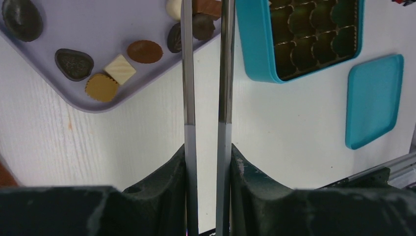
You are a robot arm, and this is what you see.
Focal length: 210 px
Measured across, the chocolate at [120, 69] comes to 2.3 cm.
The chocolate at [120, 69] appears at a camera distance of 22.0 cm.
